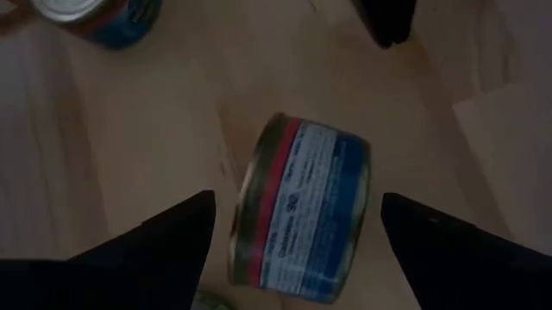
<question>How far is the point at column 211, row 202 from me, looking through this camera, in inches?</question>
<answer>4.2 inches.</answer>
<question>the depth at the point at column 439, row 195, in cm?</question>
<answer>16.2 centimeters.</answer>
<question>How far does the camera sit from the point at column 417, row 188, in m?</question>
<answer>0.165 meters.</answer>
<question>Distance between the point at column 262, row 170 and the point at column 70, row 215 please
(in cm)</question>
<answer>19.8 centimeters.</answer>
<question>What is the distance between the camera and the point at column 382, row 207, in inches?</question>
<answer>4.3 inches.</answer>
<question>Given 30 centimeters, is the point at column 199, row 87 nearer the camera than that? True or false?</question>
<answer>True.</answer>
